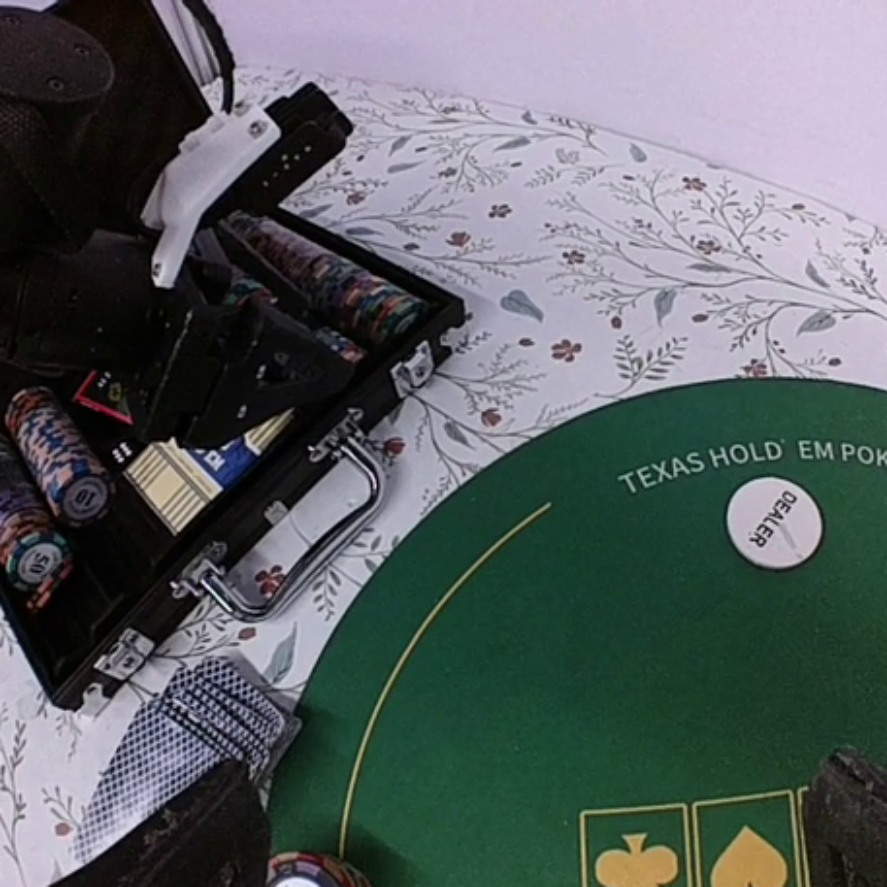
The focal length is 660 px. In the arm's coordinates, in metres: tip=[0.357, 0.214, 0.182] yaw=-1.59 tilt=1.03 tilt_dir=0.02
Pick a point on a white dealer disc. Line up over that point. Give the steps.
White dealer disc: pixel (775, 523)
Where the gripper would land: (562, 830)
Error right in the picture ~ 0.107 m
Error up in the picture ~ 0.131 m
Picture right, in the arm's axes = (cos(yaw), sin(yaw)) = (cos(-1.59), sin(-1.59)) = (-0.019, -1.000)
Picture up, in the arm's axes = (-sin(yaw), cos(yaw)) = (1.000, -0.019)
Move = error right * picture right + error up * picture up = 0.107 * (-0.019, -1.000) + 0.131 * (1.000, -0.019) = (0.129, -0.109) m
Target = tip + move = (0.357, 0.214) + (0.129, -0.109) = (0.486, 0.105) m
Length of the move = sqrt(0.129**2 + (-0.109)**2) = 0.169 m
Lined up to begin with (within 0.02 m)? 0.169 >= 0.02, so no
